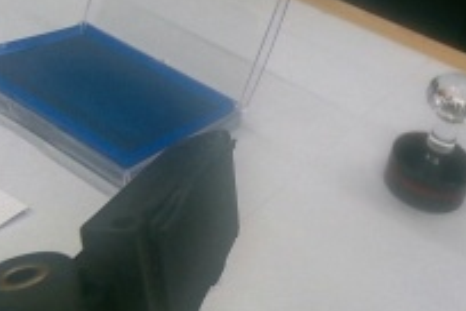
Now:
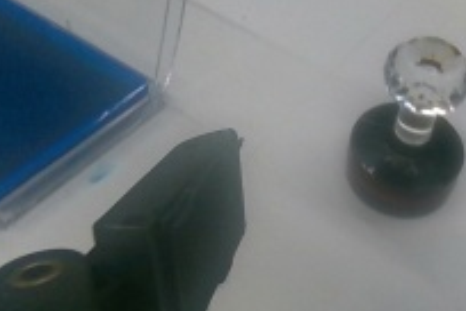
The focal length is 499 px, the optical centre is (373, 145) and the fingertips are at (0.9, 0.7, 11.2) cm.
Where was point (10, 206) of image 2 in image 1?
[135, 173]
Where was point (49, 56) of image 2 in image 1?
[154, 79]
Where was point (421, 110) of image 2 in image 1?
[452, 122]
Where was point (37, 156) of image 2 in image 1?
[156, 141]
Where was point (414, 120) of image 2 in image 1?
[441, 137]
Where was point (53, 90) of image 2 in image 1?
[161, 101]
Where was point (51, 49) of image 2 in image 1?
[155, 75]
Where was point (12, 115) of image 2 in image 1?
[132, 114]
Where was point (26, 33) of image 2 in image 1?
[134, 63]
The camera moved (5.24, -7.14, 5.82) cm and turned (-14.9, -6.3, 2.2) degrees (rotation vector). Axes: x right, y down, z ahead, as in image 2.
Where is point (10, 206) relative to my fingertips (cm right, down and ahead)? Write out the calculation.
Same point in image 1: (135, 173)
Lens distortion: small
Corrected for the turn = (135, 173) rotated by (14.9, 6.3, -2.2) degrees = (195, 51)
Shift in x = 195 − 10 = 185 px
Pixels from centre = 195 − 373 = -178 px
Depth = (focal length × move right − pixels from centre × move ahead) / shift = (499 × 5.24 − (-178) × 5.82) / 185 = (2614.76 − (-1035.96)) / 185 = 3650.72 / 185 = 19.7 cm
Right of the camera ≈ -14.5 cm
Down from the camera ≈ 2.4 cm
Offset = (right, down, depth) − fingertips = (-14.5, 2.4, 19.7) − (0.9, 0.7, 11.2) = (-15.4, 1.7, 8.5) cm
Between the fingers? no
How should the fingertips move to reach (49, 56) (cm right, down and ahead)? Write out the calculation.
Same point in image 1: (154, 79)
Lens distortion: small
Corrected for the turn = (154, 79) rotated by (14.9, 6.3, -2.2) degrees = (200, -47)
Shift in x = 200 − 49 = 151 px
Pixels from centre = 200 − 373 = -173 px
Depth = (focal length × move right − pixels from centre × move ahead) / shift = (499 × 5.24 − (-173) × 5.82) / 151 = (2614.76 − (-1006.86)) / 151 = 3621.62 / 151 = 24.0 cm
Right of the camera ≈ -15.8 cm
Down from the camera ≈ -4.4 cm
Offset = (right, down, depth) − fingertips = (-15.8, -4.4, 24.0) − (0.9, 0.7, 11.2) = (-16.7, -5.1, 12.8) cm
Between the fingers? no
